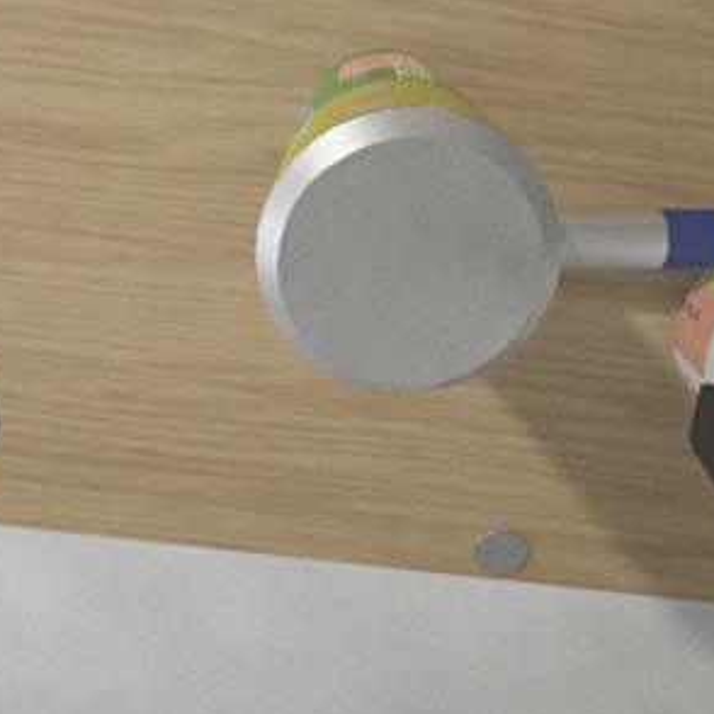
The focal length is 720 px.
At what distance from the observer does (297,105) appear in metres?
0.235

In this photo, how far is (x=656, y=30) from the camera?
22.4 cm

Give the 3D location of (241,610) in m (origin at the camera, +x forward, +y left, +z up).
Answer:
(0.343, 0.052, -0.109)

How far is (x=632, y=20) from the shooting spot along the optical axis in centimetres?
22.2

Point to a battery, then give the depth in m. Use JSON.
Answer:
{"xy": [644, 239], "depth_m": 0.237}

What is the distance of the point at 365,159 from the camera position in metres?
0.112

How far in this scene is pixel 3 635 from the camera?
0.350 meters

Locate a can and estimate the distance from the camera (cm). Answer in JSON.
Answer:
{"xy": [404, 231], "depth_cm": 11.8}

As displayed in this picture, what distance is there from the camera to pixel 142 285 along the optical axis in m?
0.266

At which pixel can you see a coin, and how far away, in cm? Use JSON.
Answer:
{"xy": [499, 550], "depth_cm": 32.3}

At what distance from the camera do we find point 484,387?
288 millimetres

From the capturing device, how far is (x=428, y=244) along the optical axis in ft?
0.390
